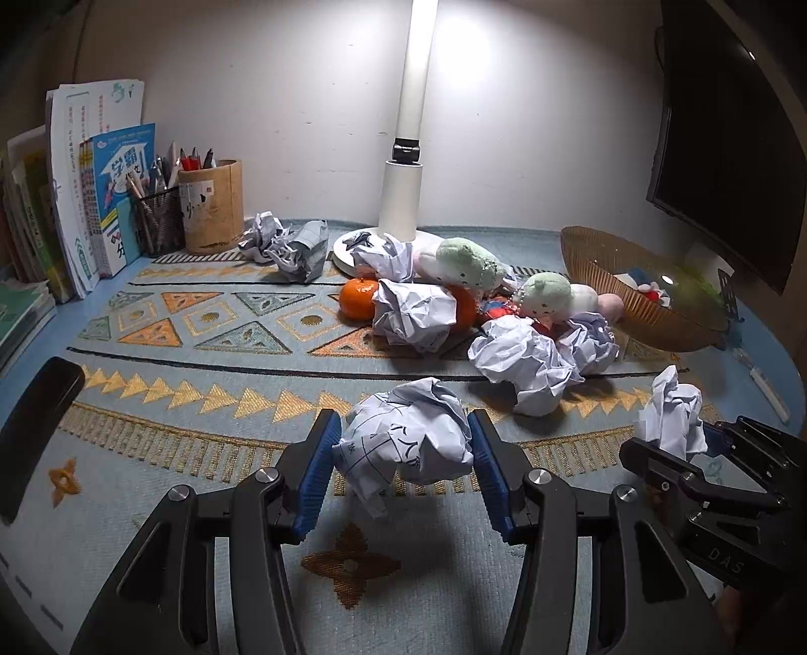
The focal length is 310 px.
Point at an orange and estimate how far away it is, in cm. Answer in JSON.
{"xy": [358, 300], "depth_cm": 25.0}
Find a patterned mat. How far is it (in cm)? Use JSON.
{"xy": [202, 403], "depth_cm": 17.4}
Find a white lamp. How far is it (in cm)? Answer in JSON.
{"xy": [404, 201], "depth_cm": 35.1}
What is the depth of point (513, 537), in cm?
6.1
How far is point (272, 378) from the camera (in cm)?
20.1
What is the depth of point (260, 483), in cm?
6.9
